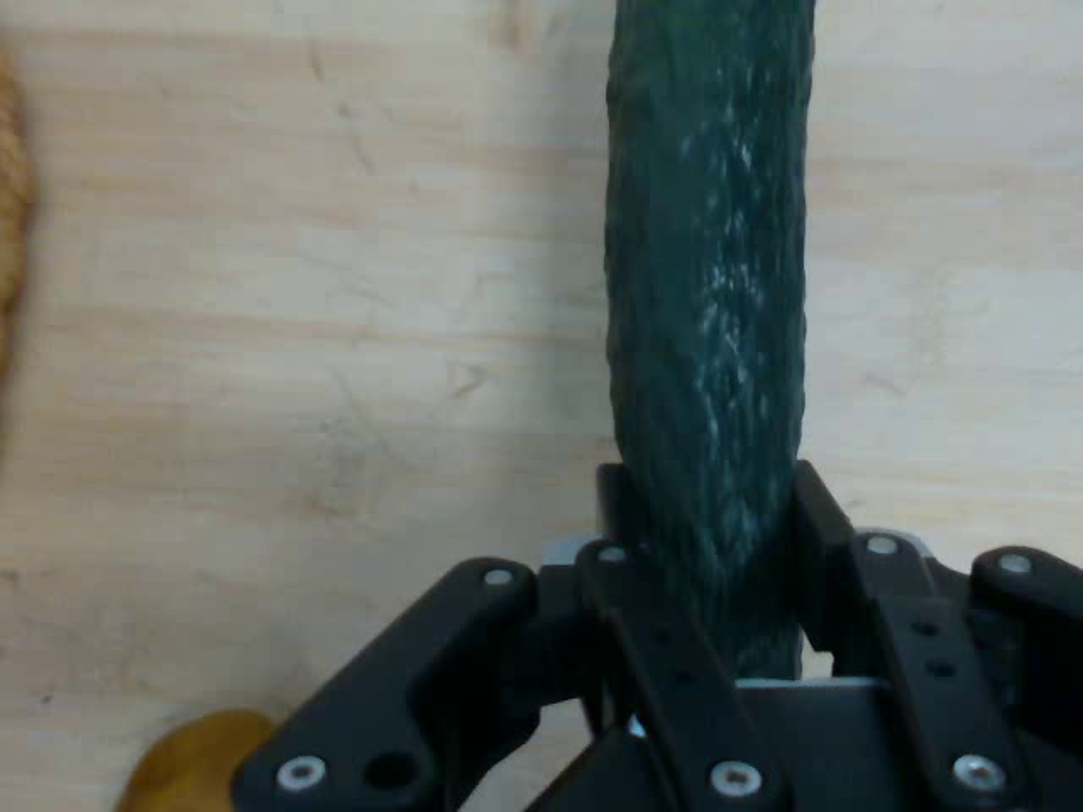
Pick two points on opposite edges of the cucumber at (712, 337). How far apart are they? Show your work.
Physical size ≈ 3.3 cm
Opposite edges: (608, 335), (804, 339)
Apparent size = √((804 - 608)² + (339 - 335)²) = 196 px
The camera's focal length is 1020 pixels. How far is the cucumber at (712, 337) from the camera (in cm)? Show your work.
Depth = focal length · physical size / apparent size = 1020 · 3.3 / 196 = 17.2 cm
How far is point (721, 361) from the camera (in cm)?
16.5
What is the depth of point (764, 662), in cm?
17.2
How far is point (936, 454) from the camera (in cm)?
22.6
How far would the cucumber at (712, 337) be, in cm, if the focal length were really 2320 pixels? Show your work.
Depth = focal length · physical size / apparent size = 2320 · 3.3 / 196 = 39.1 cm
